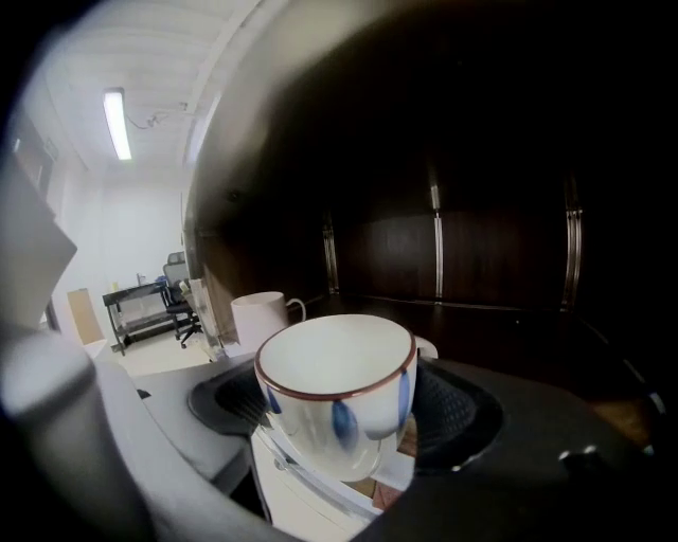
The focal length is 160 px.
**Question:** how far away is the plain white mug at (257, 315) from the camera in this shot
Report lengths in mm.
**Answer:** Estimated at 194 millimeters.

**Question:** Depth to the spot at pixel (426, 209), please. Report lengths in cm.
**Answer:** Roughly 35.7 centimeters from the viewpoint.

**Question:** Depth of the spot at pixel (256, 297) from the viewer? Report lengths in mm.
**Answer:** The spot at pixel (256, 297) sits about 249 millimeters away.

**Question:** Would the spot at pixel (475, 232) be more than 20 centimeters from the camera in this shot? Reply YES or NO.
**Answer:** YES.

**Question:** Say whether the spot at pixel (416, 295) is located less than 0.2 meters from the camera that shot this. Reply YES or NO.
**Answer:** NO.

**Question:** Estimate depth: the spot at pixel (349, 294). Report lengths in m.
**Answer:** Depth: 0.547 meters.

